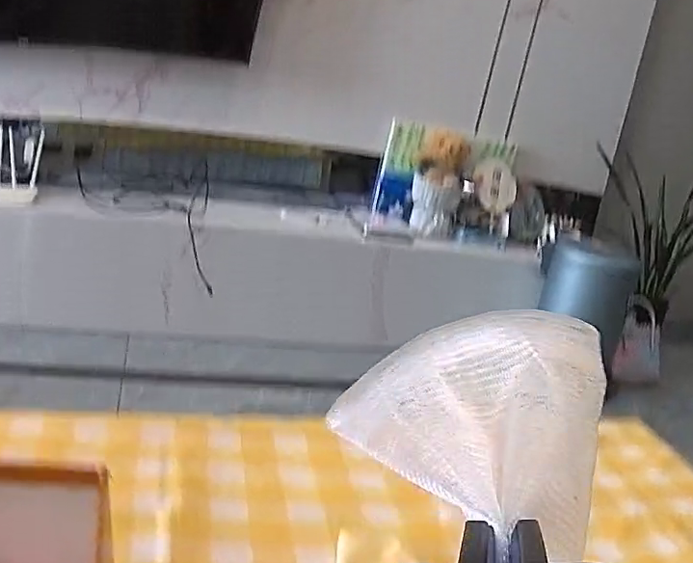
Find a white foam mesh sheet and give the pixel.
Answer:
[480, 408]

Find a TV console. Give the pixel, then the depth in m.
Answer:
[121,261], 1.611 m

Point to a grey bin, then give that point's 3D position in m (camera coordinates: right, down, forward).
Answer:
(588, 292), at (0.582, 0.022, 1.670)

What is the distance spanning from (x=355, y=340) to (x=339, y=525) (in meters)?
1.285

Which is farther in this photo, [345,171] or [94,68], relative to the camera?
[345,171]

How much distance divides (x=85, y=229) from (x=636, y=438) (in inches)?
50.58

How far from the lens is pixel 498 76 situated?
6.229ft

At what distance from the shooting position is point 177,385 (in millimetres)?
1494

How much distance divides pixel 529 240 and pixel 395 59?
24.56 inches

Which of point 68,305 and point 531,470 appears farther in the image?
point 68,305

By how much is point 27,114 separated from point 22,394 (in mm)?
744

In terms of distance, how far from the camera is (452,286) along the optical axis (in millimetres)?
1808

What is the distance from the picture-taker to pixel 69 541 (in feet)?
1.201

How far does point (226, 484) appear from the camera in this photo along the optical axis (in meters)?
0.538

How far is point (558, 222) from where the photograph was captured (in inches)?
79.45

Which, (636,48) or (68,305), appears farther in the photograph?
(636,48)

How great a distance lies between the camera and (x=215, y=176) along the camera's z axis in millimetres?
1848

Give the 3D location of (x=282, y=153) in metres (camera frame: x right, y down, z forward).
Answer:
(-0.173, -0.333, 1.865)

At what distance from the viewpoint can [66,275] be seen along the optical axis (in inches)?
62.70

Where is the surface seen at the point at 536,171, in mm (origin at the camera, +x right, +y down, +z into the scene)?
(538, -326, 2016)

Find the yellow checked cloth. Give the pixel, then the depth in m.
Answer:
(237, 485), 0.540 m
